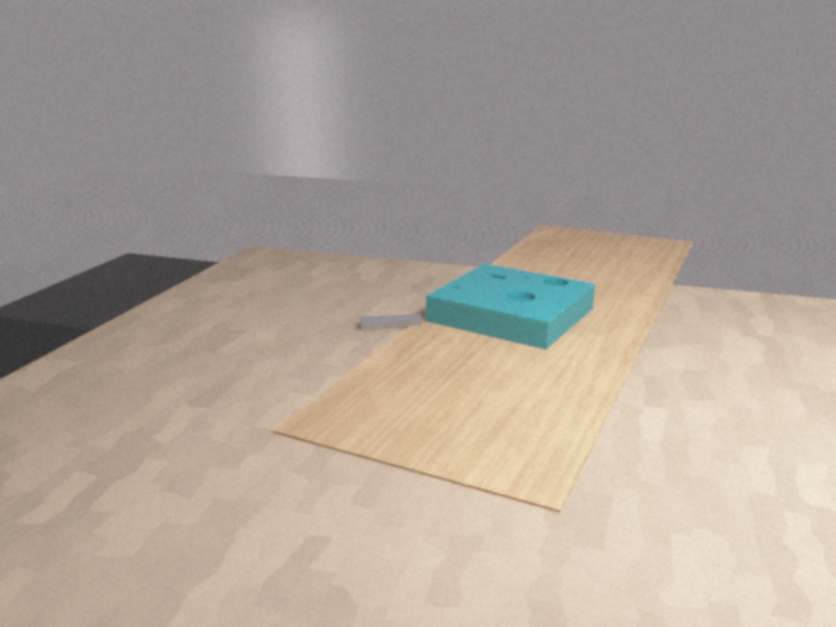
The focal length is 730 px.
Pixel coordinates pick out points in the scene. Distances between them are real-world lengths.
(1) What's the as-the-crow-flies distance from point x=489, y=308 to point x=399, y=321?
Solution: 9.5 cm
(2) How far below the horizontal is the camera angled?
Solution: 22 degrees
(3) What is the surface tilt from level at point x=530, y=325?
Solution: 89 degrees
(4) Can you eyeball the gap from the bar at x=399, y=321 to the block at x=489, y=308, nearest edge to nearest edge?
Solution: 0.5 cm
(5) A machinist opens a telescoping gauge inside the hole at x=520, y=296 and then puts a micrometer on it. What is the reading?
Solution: 3.0 cm
